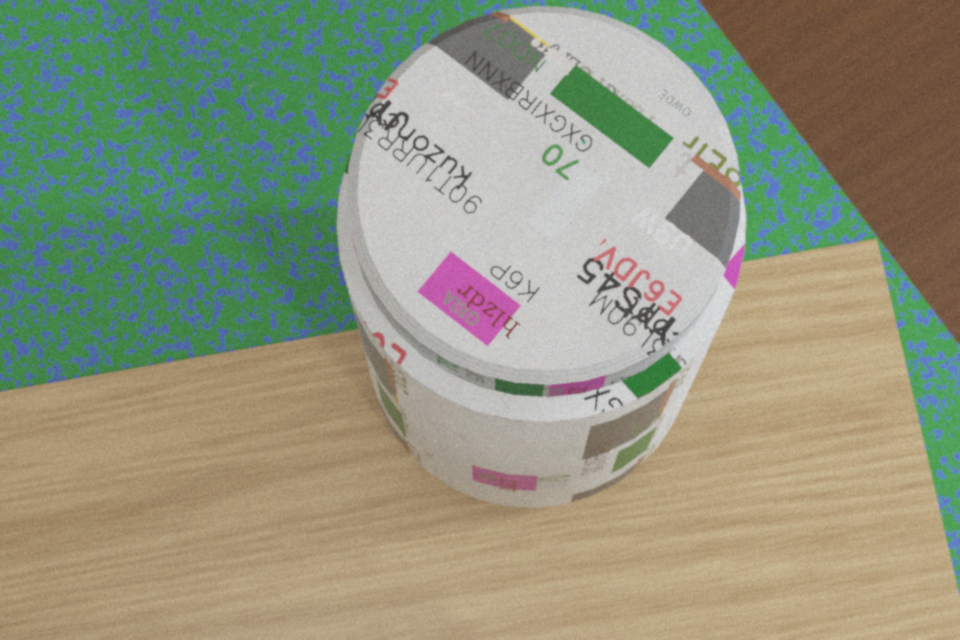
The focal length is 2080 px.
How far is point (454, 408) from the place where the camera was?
372 millimetres

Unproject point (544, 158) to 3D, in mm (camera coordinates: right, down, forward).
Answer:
(11, -28, 355)

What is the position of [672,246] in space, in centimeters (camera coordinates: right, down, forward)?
(3.3, -1.2, 35.2)

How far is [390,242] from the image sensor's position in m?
0.35

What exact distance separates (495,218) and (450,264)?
0.036 ft

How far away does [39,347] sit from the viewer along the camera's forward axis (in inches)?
18.99

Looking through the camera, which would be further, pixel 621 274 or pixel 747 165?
pixel 747 165

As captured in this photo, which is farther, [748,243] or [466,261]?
[748,243]

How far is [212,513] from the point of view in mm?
472

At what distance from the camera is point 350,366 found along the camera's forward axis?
1.574ft

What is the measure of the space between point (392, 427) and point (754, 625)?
0.303 ft

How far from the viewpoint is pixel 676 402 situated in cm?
41.6

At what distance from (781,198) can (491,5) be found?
0.275 feet

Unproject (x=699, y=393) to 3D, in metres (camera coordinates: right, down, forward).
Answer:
(0.050, 0.017, 0.478)

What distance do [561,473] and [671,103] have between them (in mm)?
96

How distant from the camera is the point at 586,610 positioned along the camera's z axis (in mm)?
467

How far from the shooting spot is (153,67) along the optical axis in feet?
1.64

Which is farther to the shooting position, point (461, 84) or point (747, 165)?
point (747, 165)

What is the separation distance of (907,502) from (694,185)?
14.7 centimetres

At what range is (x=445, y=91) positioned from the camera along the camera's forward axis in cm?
35.8

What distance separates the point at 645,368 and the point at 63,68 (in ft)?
0.66
